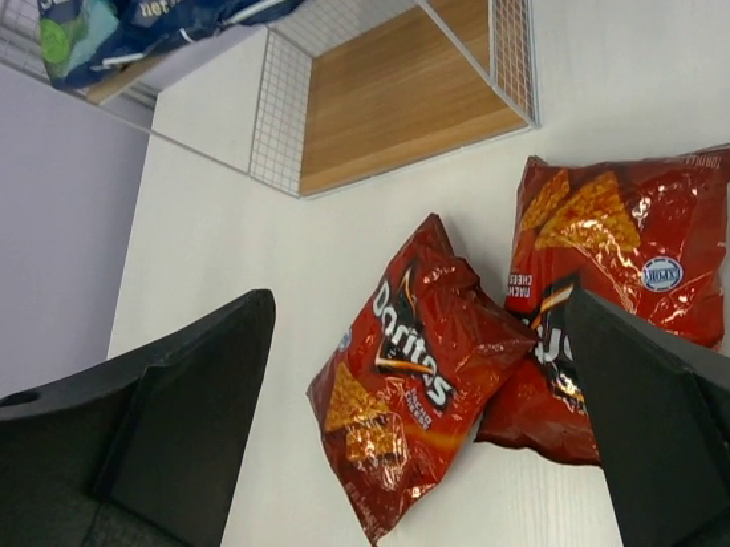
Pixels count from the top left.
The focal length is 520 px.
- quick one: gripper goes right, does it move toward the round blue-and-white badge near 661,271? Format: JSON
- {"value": true}
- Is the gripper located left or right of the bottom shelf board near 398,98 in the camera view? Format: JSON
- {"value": "right"}
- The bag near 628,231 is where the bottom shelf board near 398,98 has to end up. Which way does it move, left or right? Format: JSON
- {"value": "right"}
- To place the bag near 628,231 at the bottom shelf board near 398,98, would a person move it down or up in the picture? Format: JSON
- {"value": "up"}
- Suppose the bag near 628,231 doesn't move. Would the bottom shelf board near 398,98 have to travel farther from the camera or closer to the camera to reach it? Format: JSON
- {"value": "closer"}
